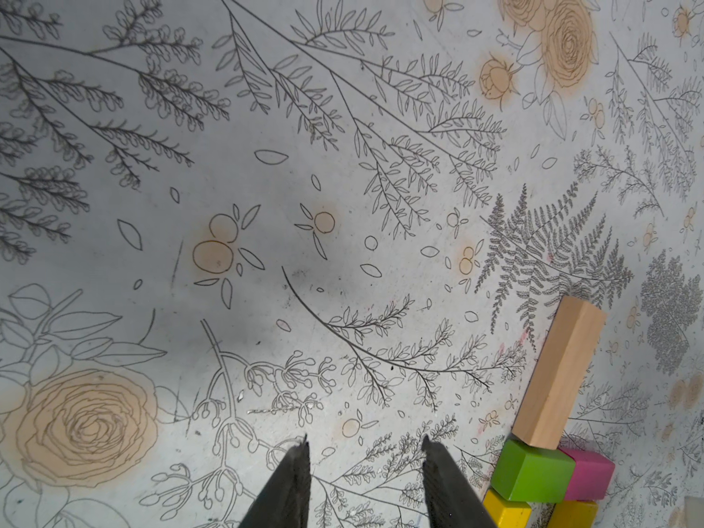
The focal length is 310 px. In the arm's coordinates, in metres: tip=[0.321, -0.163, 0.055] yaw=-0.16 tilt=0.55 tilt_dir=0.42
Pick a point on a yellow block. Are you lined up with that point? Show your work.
Yellow block: at (574, 514)
Going straight down, the gripper lands at: (315, 389)
Error right in the image ≈ 0.192 m
Error up in the image ≈ -0.136 m
Image right, in the arm's axes = (cos(yaw), sin(yaw)) = (cos(-0.16), sin(-0.16)) = (0.987, -0.159)
Image up, in the arm's axes = (-sin(yaw), cos(yaw)) = (0.159, 0.987)
Move = error right · image right + error up · image up = 0.192 · (0.987, -0.159) + (-0.136) · (0.159, 0.987) = (0.168, -0.165) m
New position = tip + move = (0.321, -0.163) + (0.168, -0.165) = (0.489, -0.328) m
Length of the move = √(0.168² + (-0.165)²) = 0.235 m
Lined up (within 0.02 m)? 0.235 ≥ 0.02, so no
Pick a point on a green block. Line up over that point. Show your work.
Green block: at (534, 472)
Going straight down, the gripper lands at: (315, 389)
Error right in the image ≈ 0.132 m
Error up in the image ≈ -0.077 m
Image right, in the arm's axes = (cos(yaw), sin(yaw)) = (cos(-0.16), sin(-0.16)) = (0.987, -0.159)
Image up, in the arm's axes = (-sin(yaw), cos(yaw)) = (0.159, 0.987)
Move = error right · image right + error up · image up = 0.132 · (0.987, -0.159) + (-0.077) · (0.159, 0.987) = (0.118, -0.097) m
New position = tip + move = (0.321, -0.163) + (0.118, -0.097) = (0.439, -0.260) m
Length of the move = √(0.118² + (-0.097)²) = 0.153 m
Lined up already (within 0.02 m)? 0.153 ≥ 0.02, so no
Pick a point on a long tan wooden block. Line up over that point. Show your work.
Long tan wooden block: at (574, 334)
Going straight down, the gripper lands at: (315, 389)
Error right in the image ≈ 0.156 m
Error up in the image ≈ 0.003 m
Image right, in the arm's axes = (cos(yaw), sin(yaw)) = (cos(-0.16), sin(-0.16)) = (0.987, -0.159)
Image up, in the arm's axes = (-sin(yaw), cos(yaw)) = (0.159, 0.987)
Move = error right · image right + error up · image up = 0.156 · (0.987, -0.159) + 0.003 · (0.159, 0.987) = (0.154, -0.022) m
New position = tip + move = (0.321, -0.163) + (0.154, -0.022) = (0.475, -0.185) m
Length of the move = √(0.154² + (-0.022)²) = 0.156 m
Lined up already (within 0.02 m)? 0.156 ≥ 0.02, so no
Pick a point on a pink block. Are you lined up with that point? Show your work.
Pink block: at (593, 473)
Going straight down, the gripper lands at: (315, 389)
Error right in the image ≈ 0.203 m
Error up in the image ≈ -0.106 m
Image right, in the arm's axes = (cos(yaw), sin(yaw)) = (cos(-0.16), sin(-0.16)) = (0.987, -0.159)
Image up, in the arm's axes = (-sin(yaw), cos(yaw)) = (0.159, 0.987)
Move = error right · image right + error up · image up = 0.203 · (0.987, -0.159) + (-0.106) · (0.159, 0.987) = (0.184, -0.137) m
New position = tip + move = (0.321, -0.163) + (0.184, -0.137) = (0.505, -0.300) m
Length of the move = √(0.184² + (-0.137)²) = 0.229 m
Lined up (within 0.02 m)? 0.229 ≥ 0.02, so no
